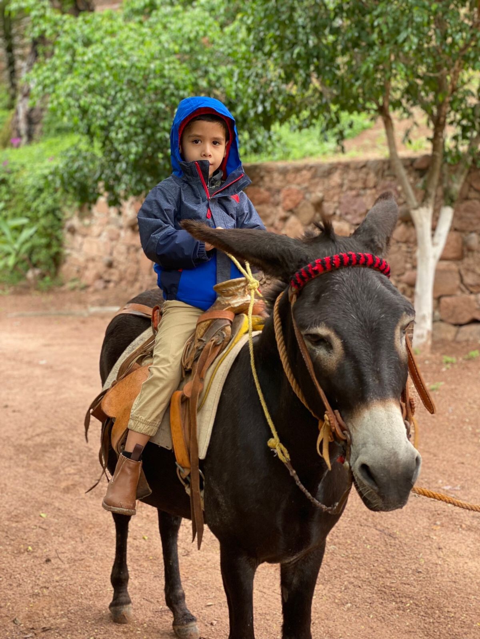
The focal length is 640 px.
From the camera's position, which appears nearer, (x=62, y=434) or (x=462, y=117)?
(x=62, y=434)

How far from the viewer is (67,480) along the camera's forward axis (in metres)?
5.16

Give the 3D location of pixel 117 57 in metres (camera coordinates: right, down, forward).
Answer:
(-1.76, -3.78, 9.16)

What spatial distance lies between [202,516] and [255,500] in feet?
1.13

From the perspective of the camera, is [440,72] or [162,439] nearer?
[162,439]

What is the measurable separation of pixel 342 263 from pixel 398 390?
0.44 metres

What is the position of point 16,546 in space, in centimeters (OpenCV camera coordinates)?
(-146, 148, 415)

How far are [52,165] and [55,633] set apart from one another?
11.5 metres

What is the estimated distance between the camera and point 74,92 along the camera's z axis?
9594 millimetres

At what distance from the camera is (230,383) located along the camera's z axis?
2527 millimetres

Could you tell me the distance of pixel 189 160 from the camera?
9.78ft

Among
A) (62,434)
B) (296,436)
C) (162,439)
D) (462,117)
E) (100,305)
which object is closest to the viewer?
(296,436)

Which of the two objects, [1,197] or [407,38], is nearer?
[407,38]

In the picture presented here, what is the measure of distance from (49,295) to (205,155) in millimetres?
11449

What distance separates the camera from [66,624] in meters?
3.34

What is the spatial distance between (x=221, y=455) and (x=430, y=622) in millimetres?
1713

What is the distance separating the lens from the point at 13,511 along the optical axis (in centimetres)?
461

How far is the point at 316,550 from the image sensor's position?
8.29 ft

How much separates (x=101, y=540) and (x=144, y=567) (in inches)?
16.7

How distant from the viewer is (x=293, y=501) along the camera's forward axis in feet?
7.47

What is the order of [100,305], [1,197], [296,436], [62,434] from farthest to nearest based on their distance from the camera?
1. [1,197]
2. [100,305]
3. [62,434]
4. [296,436]

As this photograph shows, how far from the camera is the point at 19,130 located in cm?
1962

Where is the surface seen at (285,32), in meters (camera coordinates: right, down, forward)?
(0.52, -3.31, 7.34)
